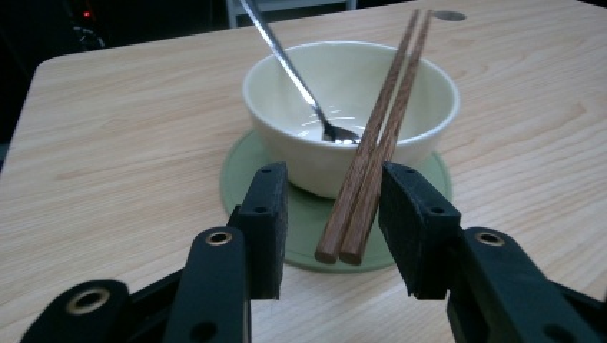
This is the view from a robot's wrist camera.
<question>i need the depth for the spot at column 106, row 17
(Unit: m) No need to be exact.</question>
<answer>About 1.43 m from the camera.</answer>
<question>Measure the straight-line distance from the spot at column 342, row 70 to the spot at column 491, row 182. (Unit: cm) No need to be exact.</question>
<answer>Roughly 13 cm in a straight line.</answer>
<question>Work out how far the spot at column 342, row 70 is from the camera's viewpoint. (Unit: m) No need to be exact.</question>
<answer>Estimated at 0.23 m.</answer>
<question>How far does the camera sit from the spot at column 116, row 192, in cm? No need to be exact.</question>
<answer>21 cm or so.</answer>
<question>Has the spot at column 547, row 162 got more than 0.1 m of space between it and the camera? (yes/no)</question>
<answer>yes</answer>
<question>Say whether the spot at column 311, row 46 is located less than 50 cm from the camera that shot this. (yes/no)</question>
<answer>yes</answer>
